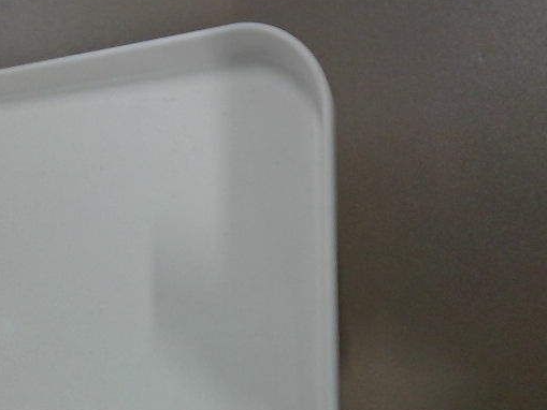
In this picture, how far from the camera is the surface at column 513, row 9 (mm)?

192 mm

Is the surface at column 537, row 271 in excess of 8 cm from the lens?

yep

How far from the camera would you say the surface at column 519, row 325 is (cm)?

18 cm

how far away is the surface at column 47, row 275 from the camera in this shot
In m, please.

0.24 m

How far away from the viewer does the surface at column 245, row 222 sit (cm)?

21 cm

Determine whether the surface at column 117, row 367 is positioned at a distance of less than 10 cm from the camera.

nope

